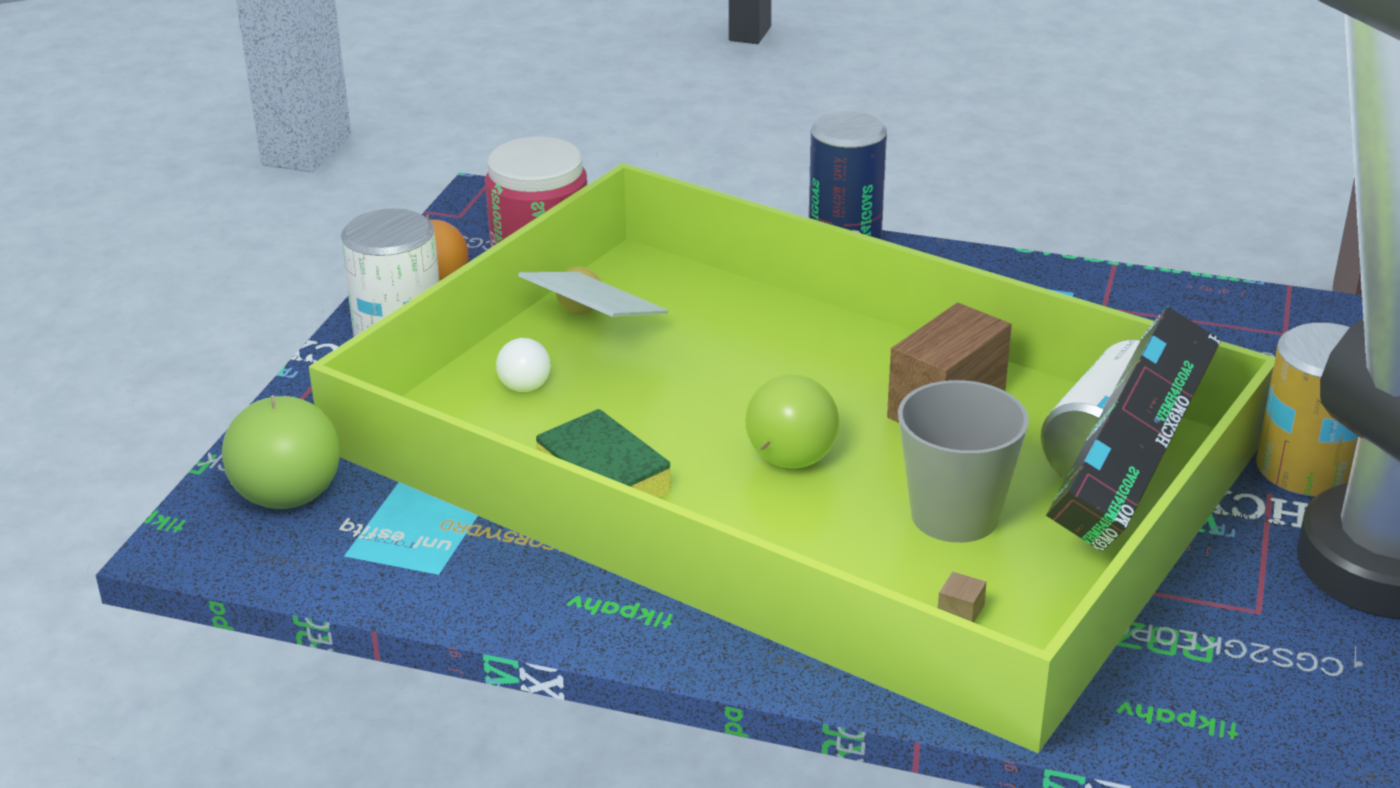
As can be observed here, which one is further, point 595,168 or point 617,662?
point 595,168

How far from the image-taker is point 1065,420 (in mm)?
1364

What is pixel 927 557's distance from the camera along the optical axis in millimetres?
1325

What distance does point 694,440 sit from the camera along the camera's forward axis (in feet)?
4.748

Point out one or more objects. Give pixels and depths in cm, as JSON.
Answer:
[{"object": "can", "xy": [387, 262], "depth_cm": 148.8}, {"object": "sponge", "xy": [608, 452], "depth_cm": 138.5}]

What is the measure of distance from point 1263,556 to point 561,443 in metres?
0.509

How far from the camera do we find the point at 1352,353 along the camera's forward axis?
1.236 metres

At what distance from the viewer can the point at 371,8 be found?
4432mm

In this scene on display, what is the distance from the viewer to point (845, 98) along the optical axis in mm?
3991

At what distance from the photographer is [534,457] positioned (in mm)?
1308

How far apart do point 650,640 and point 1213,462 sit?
41.6 centimetres

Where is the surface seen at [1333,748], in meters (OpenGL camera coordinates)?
(0.392, -0.219, -1.169)

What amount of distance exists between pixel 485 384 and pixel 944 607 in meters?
0.445

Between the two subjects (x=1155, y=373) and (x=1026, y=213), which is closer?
(x=1155, y=373)

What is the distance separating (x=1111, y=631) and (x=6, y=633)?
1824 millimetres

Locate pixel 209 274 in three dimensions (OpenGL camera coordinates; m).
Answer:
(-0.881, 0.215, -3.394)

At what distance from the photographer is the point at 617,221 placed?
1.692m

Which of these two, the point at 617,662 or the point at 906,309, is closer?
the point at 617,662
